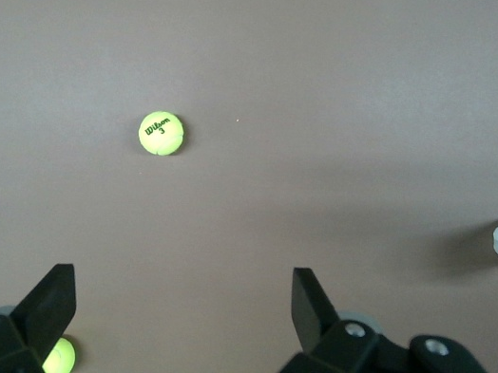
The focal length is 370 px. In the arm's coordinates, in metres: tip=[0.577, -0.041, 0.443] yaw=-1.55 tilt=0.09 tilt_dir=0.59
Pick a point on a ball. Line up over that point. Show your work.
Ball: pixel (161, 130)
Where the gripper would land: (214, 182)
Gap right in the picture: about -0.076 m
Gap up in the picture: about 0.087 m
Picture right, in the arm's axes = (cos(yaw), sin(yaw)) = (cos(-1.55), sin(-1.55)) = (0.021, -1.000)
Picture up, in the arm's axes = (-sin(yaw), cos(yaw)) = (1.000, 0.021)
Move = gap right * picture right + gap up * picture up = -0.076 * (0.021, -1.000) + 0.087 * (1.000, 0.021) = (0.085, 0.078) m
New position = tip + move = (0.577, -0.041) + (0.085, 0.078) = (0.662, 0.037) m
Length of the move = sqrt(0.085^2 + 0.078^2) = 0.115 m
Lined up already (within 0.02 m)? 0.115 >= 0.02, so no
